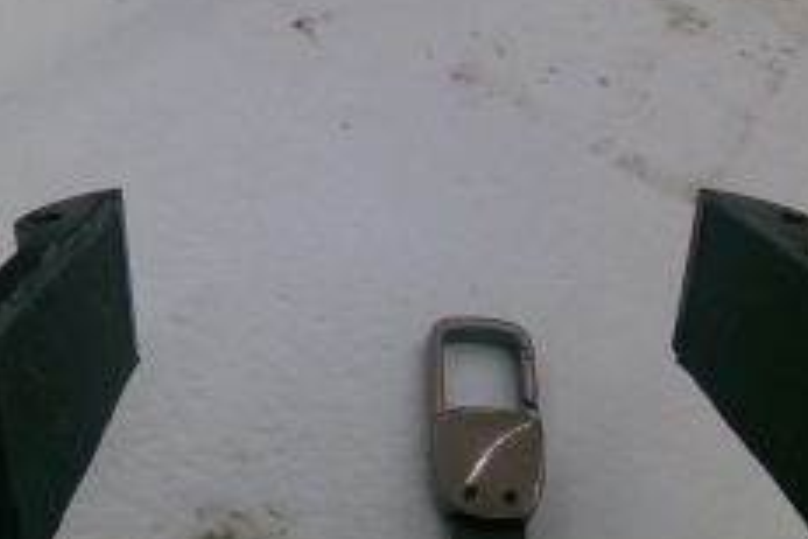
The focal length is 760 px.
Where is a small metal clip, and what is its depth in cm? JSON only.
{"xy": [484, 439], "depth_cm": 14.1}
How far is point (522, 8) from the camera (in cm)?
23.6
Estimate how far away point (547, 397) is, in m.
0.156
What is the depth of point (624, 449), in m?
0.149
